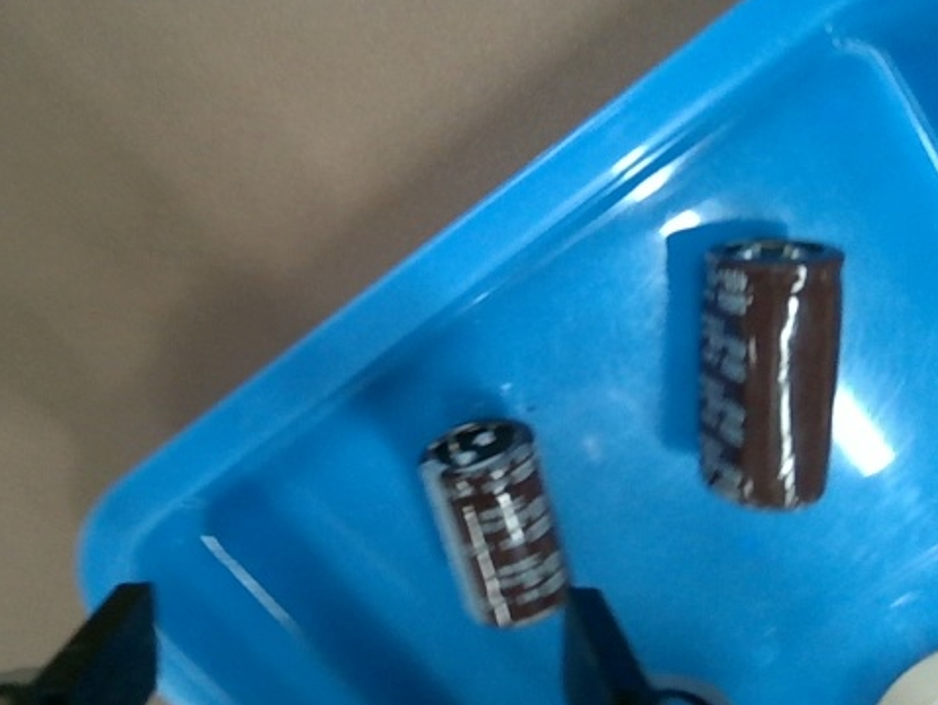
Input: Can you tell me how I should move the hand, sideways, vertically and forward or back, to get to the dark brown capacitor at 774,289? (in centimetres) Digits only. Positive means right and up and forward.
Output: (+9.2, +7.4, +1.0)
